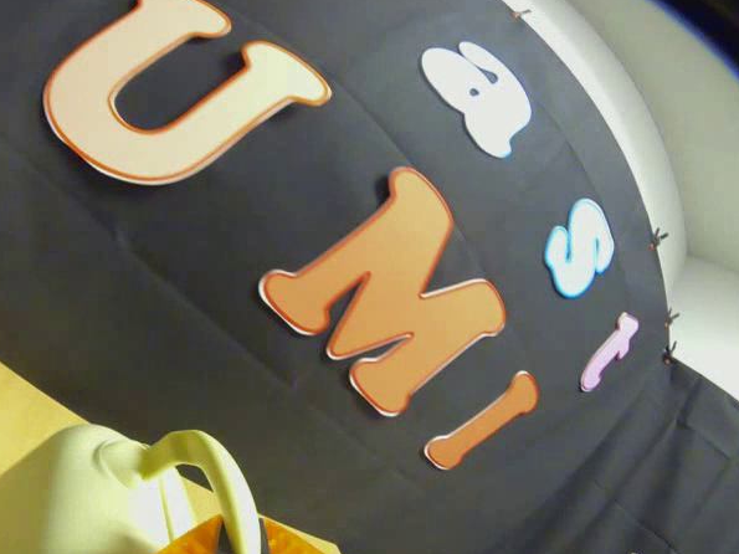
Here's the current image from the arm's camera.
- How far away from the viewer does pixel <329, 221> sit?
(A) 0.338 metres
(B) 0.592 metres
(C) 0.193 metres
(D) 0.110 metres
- B
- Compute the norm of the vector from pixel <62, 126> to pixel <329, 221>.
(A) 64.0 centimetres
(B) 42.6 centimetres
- B
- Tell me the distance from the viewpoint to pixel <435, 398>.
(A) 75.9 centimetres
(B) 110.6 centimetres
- A
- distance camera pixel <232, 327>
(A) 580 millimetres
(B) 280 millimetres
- A
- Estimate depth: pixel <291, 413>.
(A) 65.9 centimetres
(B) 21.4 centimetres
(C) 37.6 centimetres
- A
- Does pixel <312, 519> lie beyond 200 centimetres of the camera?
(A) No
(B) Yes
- A
